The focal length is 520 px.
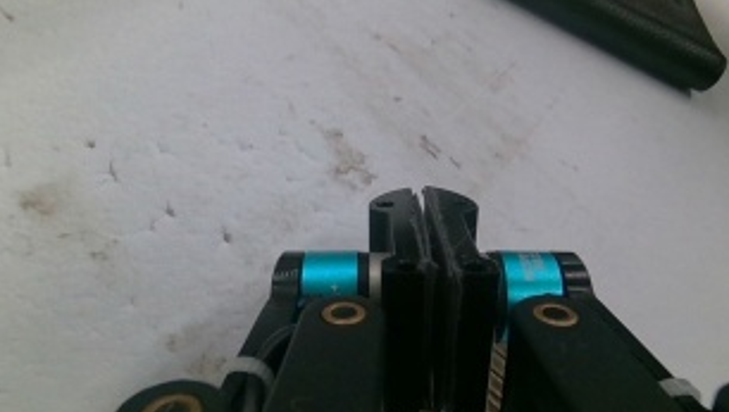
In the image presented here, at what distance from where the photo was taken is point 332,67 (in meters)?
0.17

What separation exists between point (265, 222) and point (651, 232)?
142 millimetres

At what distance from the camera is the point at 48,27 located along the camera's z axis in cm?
14.0

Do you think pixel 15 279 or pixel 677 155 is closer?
pixel 15 279

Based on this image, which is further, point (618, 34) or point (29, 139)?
point (618, 34)

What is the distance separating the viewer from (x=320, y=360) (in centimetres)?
6.4

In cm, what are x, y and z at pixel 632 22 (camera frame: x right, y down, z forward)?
(12.8, -8.7, 24.7)

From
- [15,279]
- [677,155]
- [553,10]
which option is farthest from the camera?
[553,10]

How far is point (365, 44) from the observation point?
0.613 feet

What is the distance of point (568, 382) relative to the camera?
0.196 ft

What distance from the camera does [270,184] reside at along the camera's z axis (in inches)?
5.36

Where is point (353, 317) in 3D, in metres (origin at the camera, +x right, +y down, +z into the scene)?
(-0.001, 0.016, 0.072)

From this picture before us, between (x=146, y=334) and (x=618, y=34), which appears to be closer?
(x=146, y=334)

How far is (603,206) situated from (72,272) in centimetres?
16.6

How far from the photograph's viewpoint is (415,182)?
15.6 centimetres

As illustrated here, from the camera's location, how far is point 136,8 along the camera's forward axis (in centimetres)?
15.6

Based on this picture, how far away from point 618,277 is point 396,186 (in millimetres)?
80

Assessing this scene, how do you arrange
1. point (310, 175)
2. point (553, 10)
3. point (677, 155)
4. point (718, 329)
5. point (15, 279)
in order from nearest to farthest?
point (15, 279) → point (310, 175) → point (718, 329) → point (677, 155) → point (553, 10)

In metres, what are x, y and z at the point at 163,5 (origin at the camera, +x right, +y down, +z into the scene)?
(-0.061, -0.061, 0.160)

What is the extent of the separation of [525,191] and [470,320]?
0.333 feet

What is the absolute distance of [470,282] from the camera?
0.08 m

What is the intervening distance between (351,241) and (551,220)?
73 mm

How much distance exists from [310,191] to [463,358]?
71 millimetres
